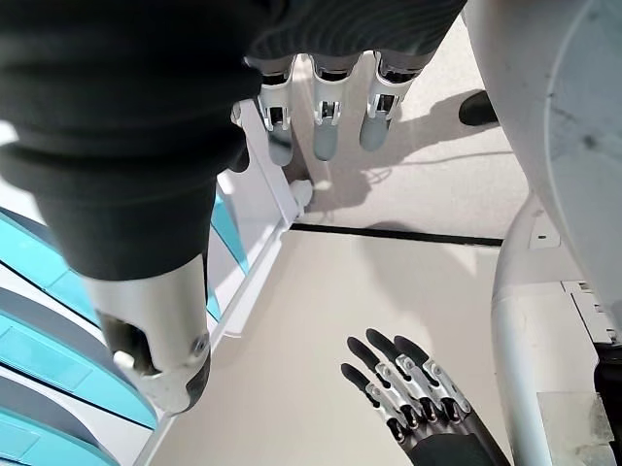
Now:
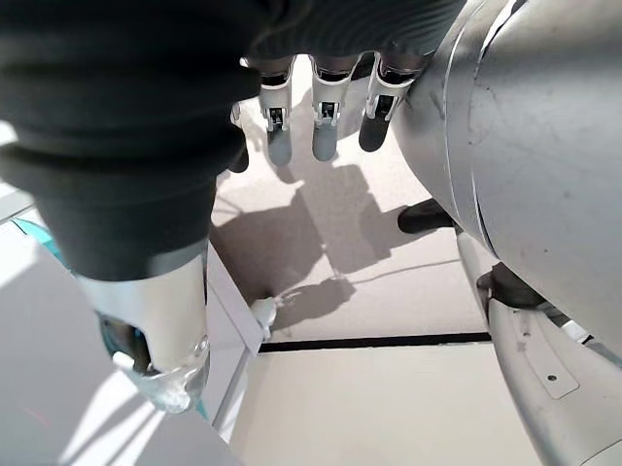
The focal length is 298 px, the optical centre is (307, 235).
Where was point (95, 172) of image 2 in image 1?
on the gripper
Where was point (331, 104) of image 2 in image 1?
on the gripper
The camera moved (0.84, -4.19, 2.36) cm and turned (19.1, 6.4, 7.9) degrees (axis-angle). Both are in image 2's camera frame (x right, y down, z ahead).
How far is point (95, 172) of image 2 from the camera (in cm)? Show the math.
Same point in image 1: it moves with the camera, so can't triangulate
Depth ≈ 4.7 cm
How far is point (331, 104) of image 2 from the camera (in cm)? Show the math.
Same point in image 1: it moves with the camera, so can't triangulate
Depth ≈ 12.9 cm
